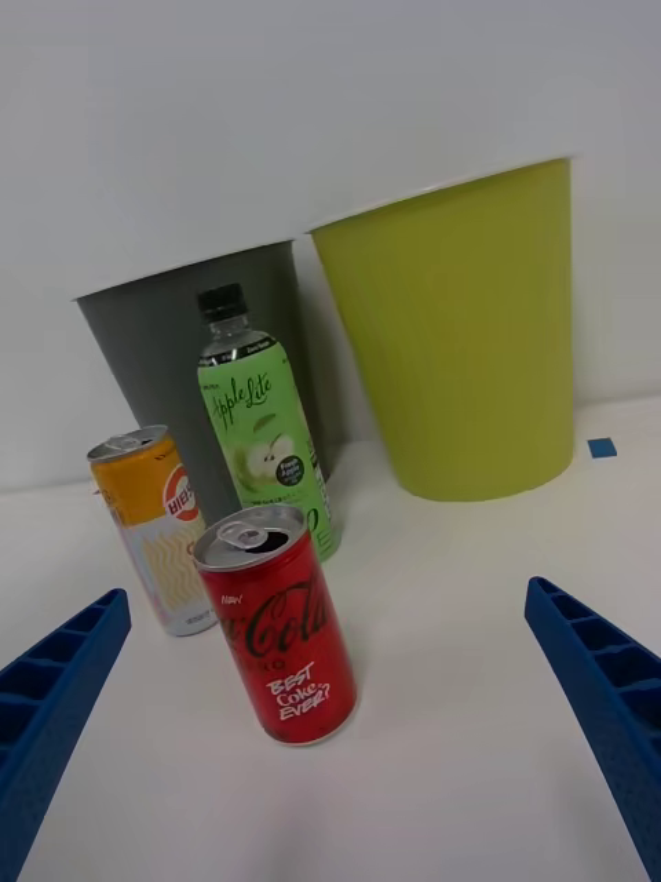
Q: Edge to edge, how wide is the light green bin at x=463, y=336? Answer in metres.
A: 0.164
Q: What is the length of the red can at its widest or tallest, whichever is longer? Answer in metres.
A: 0.113
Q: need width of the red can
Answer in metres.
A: 0.050
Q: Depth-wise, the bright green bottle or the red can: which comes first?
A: red can
